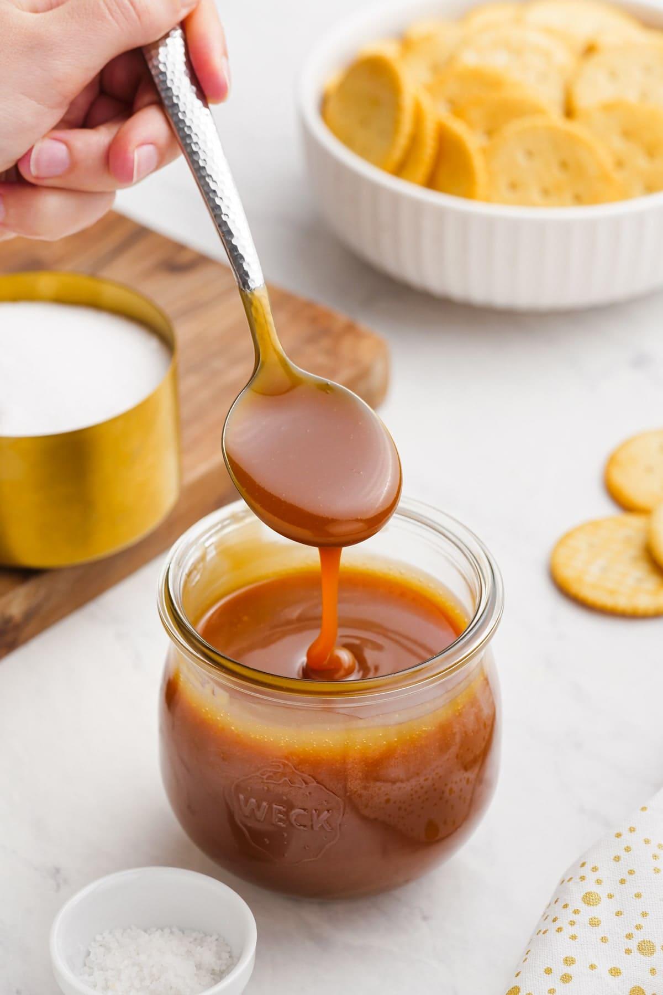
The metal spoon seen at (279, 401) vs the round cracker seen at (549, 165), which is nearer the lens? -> The metal spoon, I think.
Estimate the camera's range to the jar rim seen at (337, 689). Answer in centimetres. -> Its depth is about 40.9 centimeters.
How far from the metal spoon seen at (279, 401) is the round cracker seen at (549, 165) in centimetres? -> About 22.5 centimeters, straight-line.
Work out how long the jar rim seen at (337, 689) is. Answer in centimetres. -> Around 8.0 centimeters, longest side.
